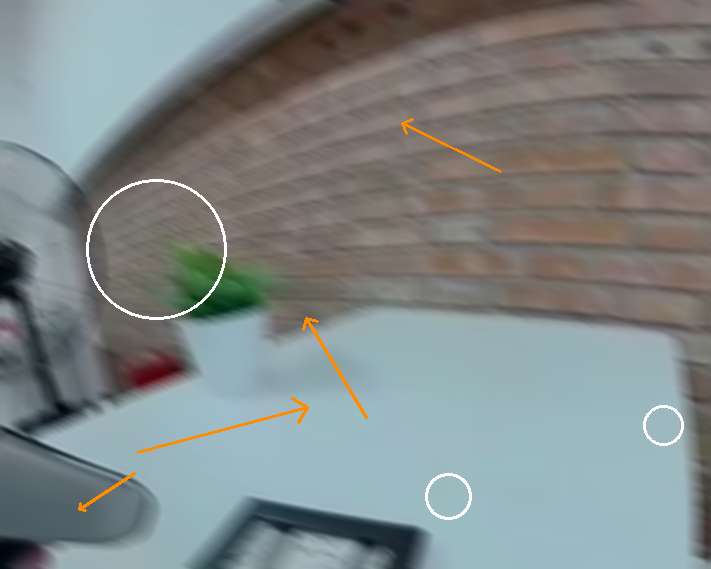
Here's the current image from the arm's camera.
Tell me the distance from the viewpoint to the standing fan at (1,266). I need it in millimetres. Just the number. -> 1021
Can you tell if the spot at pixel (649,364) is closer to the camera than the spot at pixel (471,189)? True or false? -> true
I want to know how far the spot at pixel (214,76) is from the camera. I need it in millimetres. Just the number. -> 1118
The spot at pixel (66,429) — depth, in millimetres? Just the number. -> 375
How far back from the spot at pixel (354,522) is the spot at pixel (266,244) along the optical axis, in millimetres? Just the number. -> 925
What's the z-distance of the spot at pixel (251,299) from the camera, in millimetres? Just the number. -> 426
